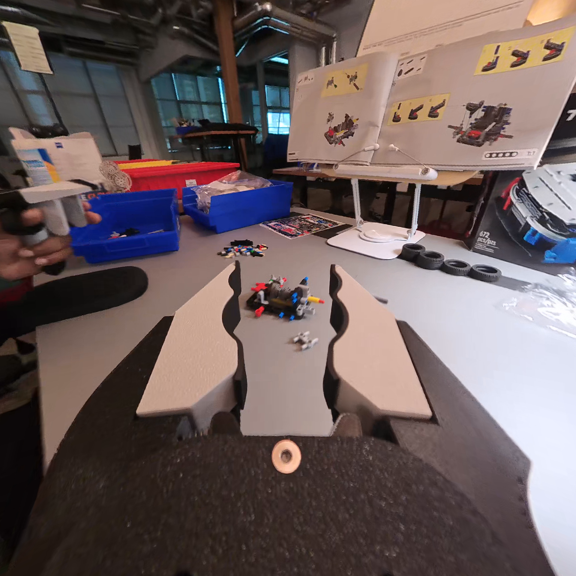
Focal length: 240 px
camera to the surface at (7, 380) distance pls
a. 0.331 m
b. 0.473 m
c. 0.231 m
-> b
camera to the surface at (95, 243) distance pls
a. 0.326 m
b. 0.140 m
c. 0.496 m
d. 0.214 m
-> c
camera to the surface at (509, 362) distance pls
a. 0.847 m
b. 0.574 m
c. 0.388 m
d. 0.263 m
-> d
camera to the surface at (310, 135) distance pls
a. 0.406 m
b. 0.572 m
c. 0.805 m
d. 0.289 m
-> b
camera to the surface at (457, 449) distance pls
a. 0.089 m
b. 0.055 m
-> b
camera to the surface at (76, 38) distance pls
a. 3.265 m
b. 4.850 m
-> b
